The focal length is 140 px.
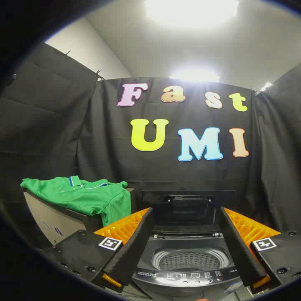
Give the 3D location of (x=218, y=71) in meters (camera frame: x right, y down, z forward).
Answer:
(1.261, -1.954, 2.185)

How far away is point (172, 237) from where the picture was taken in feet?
1.446

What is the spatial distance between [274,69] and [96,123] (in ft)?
10.557

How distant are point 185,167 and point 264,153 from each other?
0.692 meters

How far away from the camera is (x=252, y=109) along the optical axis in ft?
3.557

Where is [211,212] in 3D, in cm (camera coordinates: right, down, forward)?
(20.8, 26.3, 41.7)

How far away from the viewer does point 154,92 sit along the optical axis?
1282 millimetres

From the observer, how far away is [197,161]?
101.5cm

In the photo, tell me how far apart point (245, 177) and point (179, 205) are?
84.5cm

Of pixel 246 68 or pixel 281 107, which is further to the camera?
pixel 246 68

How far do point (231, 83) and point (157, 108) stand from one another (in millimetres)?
2450

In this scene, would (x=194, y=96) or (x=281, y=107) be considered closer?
(x=281, y=107)

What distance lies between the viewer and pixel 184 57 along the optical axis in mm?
2062

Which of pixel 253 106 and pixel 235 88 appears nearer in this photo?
pixel 253 106

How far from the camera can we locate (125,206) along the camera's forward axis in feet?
1.253

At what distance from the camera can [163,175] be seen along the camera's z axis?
3.404 feet

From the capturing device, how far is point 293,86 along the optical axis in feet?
1.650
